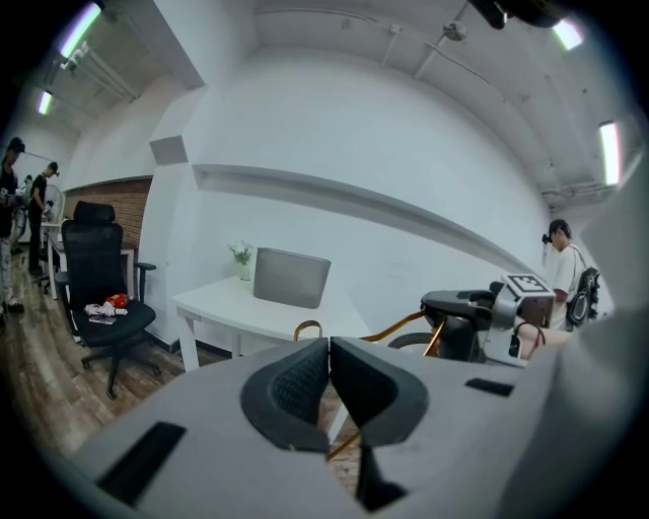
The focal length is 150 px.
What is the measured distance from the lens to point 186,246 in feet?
3.145

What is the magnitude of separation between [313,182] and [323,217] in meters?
0.246

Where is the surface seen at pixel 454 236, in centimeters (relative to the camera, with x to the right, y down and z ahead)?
(116.1, -20.9, 113.1)

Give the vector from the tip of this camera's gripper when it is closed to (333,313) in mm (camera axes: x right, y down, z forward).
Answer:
(27, 205, 598)

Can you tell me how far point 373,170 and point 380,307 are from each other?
0.999 metres

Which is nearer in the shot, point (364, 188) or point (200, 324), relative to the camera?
point (364, 188)

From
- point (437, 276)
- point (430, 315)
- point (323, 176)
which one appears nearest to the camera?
point (430, 315)

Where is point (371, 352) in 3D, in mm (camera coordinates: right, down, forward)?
(26, 53, 78)

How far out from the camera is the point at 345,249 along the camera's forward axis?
1076 mm

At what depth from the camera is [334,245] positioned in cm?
106.9

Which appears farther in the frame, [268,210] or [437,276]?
[437,276]

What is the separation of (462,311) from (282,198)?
1107mm

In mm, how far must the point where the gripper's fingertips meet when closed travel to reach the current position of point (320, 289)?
611

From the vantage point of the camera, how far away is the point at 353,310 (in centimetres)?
79.3

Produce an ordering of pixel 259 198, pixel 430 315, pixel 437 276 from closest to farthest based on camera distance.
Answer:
pixel 430 315, pixel 259 198, pixel 437 276

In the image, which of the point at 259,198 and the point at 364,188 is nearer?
the point at 364,188

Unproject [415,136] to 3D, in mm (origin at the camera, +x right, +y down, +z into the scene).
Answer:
(689, -954, 888)

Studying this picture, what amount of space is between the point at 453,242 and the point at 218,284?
1.801 m

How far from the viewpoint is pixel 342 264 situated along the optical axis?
1.084 meters

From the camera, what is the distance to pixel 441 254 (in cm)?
113.7

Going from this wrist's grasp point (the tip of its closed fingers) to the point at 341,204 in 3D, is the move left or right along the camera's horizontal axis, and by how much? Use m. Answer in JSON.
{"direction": "right", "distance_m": 0.102}

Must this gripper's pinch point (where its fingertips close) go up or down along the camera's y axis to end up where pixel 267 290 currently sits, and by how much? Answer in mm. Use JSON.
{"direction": "down", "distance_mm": 91}

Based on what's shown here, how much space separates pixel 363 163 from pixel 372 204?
0.973 ft

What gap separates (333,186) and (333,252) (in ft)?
1.506

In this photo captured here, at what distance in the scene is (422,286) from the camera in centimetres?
115.1

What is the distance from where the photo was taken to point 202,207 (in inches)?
38.27

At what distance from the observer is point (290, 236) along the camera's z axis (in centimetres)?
104.2
